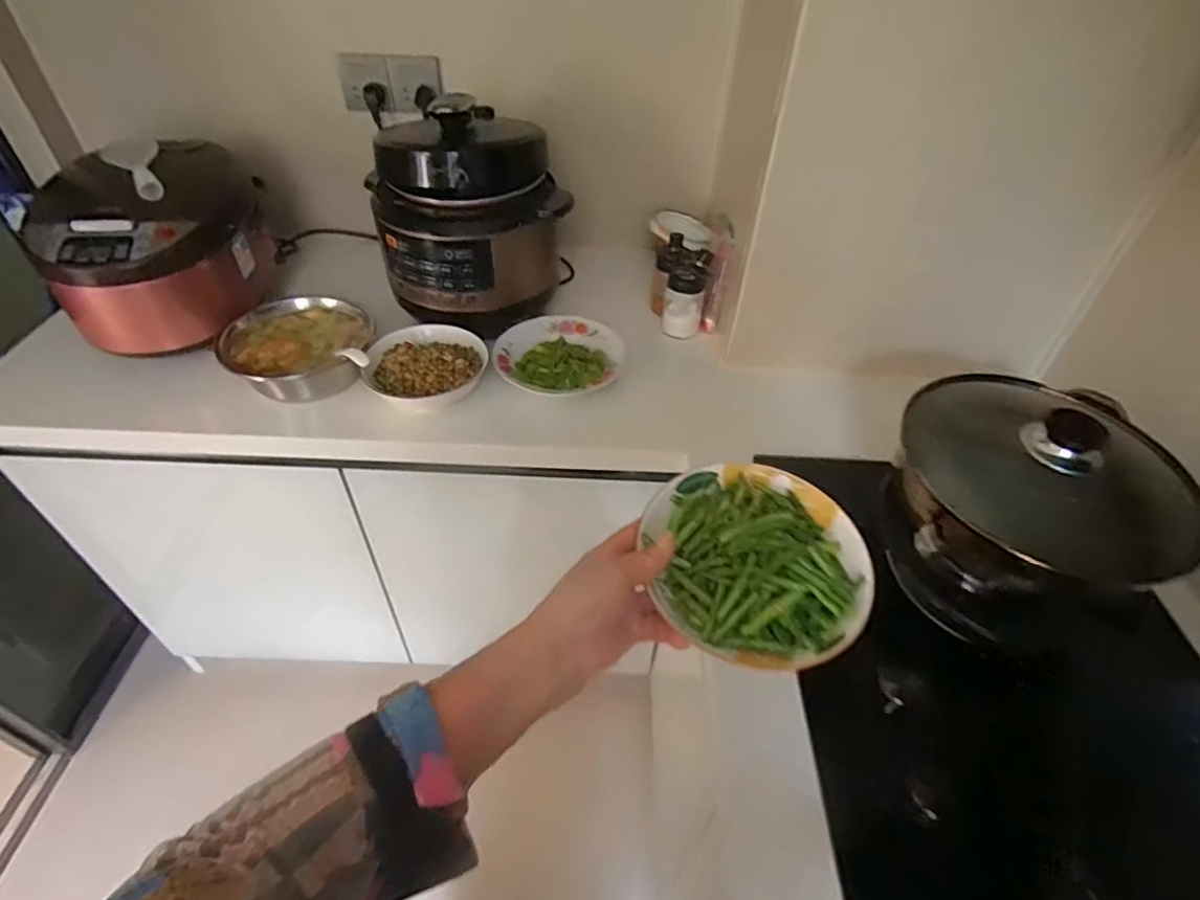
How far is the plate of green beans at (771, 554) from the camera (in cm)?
47.3
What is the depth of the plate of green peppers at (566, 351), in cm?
93.3
